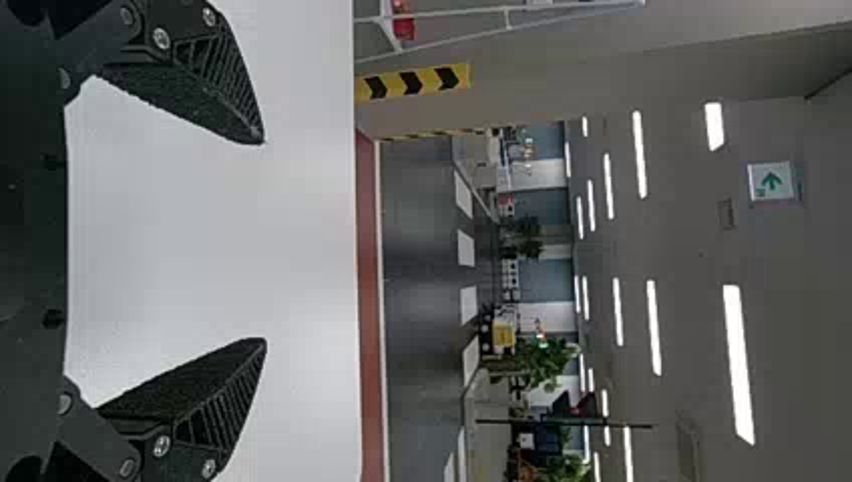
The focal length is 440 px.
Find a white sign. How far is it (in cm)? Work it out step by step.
Pixel: (770, 175)
Opposite edges: (771, 163), (771, 199)
Size in pixels = 199 - 163 = 36 px
True size: about 22.2 cm
Depth = focal length * true size / size in pixels = 440 * 22.2 / 36 = 271.3 cm
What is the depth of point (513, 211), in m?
10.850
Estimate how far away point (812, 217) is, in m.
2.541
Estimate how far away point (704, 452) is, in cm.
438.4
